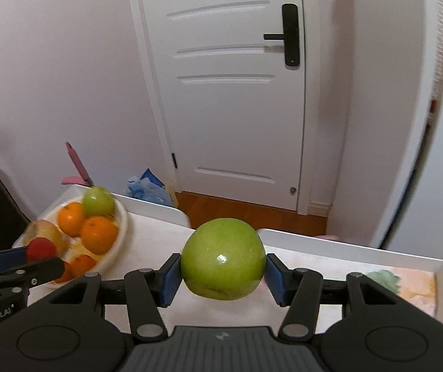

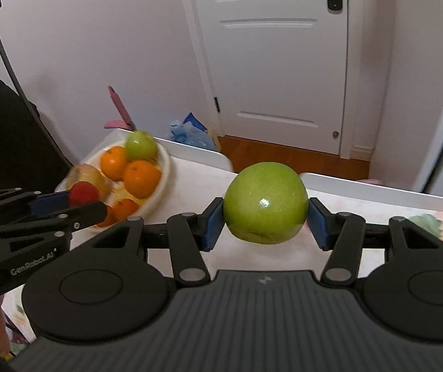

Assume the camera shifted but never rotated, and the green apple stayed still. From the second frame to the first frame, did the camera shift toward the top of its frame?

yes

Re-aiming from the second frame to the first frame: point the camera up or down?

up

